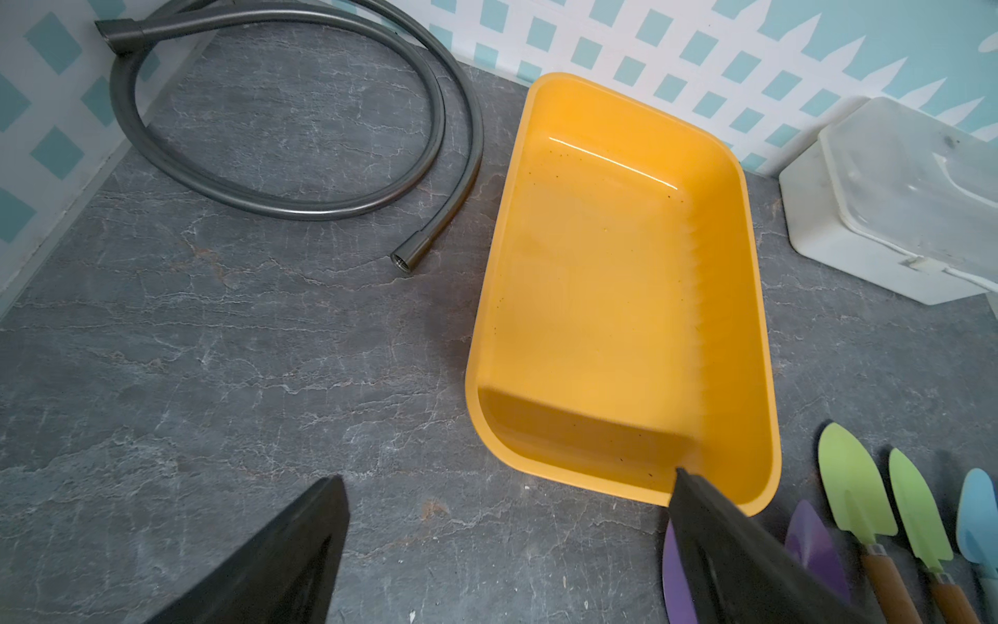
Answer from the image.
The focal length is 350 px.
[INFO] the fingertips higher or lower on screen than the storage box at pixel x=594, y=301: lower
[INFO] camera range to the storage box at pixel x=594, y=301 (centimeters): 34.8
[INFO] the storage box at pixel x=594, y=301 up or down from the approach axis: down
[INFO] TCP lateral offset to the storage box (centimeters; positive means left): -9.1
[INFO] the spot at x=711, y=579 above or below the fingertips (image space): below
